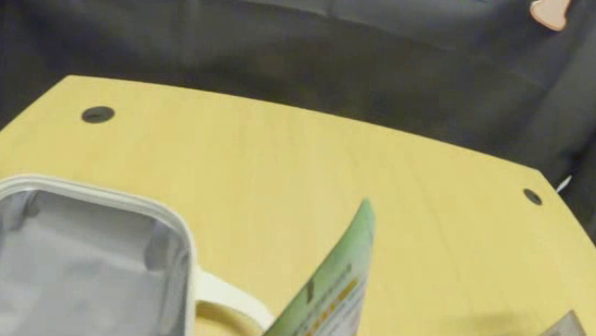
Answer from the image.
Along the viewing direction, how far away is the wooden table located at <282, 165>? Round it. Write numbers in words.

fifty-seven centimetres

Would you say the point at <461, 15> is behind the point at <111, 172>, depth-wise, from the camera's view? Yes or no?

yes

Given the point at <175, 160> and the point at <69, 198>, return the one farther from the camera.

the point at <175, 160>

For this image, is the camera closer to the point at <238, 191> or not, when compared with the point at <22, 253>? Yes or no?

no

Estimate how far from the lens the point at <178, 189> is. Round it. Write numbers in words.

forty-six centimetres

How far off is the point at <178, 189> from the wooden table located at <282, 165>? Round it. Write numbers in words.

eighteen centimetres

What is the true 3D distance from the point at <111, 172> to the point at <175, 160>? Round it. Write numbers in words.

ten centimetres

